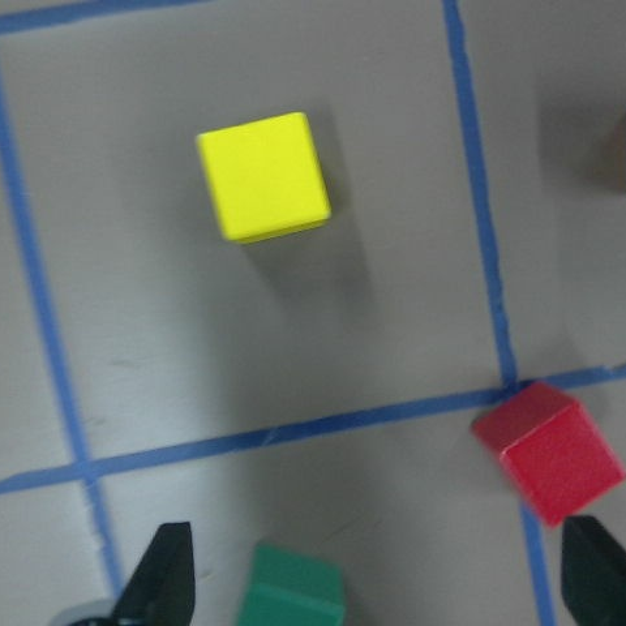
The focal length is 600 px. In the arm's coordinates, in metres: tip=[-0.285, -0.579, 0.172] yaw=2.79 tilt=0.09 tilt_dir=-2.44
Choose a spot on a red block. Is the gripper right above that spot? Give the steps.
Red block: pixel (544, 437)
Going straight down, the gripper lands at: (336, 409)
Offset right in the image ≈ 0.099 m
Offset up in the image ≈ -0.007 m
Image right, in the arm's axes = (cos(yaw), sin(yaw)) = (cos(2.79), sin(2.79)) = (-0.939, 0.344)
Image up, in the arm's axes = (-sin(yaw), cos(yaw)) = (-0.344, -0.939)
Move = offset right × image right + offset up × image up = 0.099 × (-0.939, 0.344) + (-0.007) × (-0.344, -0.939) = (-0.091, 0.041) m
New position = tip + move = (-0.285, -0.579) + (-0.091, 0.041) = (-0.376, -0.538) m
Length of the move = √((-0.091)² + 0.041²) = 0.100 m
Lined up (within 0.02 m)? 0.100 ≥ 0.02, so no
